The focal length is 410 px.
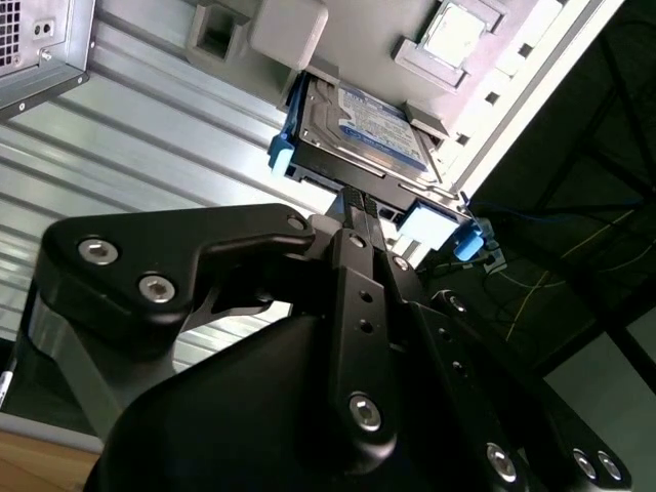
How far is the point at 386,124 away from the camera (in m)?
0.269

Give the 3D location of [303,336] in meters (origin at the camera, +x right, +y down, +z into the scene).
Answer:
(-0.005, 0.019, 0.085)

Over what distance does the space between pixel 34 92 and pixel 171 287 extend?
10.45 inches

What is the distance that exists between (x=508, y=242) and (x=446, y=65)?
1.190 metres

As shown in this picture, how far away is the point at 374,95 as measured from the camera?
0.320m

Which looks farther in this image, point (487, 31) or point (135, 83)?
point (135, 83)

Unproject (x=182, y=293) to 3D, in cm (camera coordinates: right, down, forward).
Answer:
(-2.6, 0.9, 7.4)

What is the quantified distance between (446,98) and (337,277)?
0.889ft

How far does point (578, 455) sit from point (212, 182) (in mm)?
347

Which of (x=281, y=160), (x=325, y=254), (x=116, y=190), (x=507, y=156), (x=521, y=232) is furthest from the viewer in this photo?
(x=521, y=232)

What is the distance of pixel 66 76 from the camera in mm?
291

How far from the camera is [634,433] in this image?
1391mm

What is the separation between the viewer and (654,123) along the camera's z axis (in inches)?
45.63

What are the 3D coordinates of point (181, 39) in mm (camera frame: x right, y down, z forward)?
(-110, -156, 306)

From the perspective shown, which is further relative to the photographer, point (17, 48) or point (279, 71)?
point (279, 71)

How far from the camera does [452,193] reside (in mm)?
225

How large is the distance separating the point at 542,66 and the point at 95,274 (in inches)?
14.10

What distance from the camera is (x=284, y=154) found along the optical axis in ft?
0.600

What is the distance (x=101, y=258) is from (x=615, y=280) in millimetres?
1800

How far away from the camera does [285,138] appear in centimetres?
19.3

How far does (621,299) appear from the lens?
1526 mm

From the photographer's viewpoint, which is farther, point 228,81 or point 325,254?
point 228,81

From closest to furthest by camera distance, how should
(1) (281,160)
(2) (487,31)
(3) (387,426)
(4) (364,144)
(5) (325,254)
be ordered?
(3) (387,426) → (5) (325,254) → (1) (281,160) → (4) (364,144) → (2) (487,31)
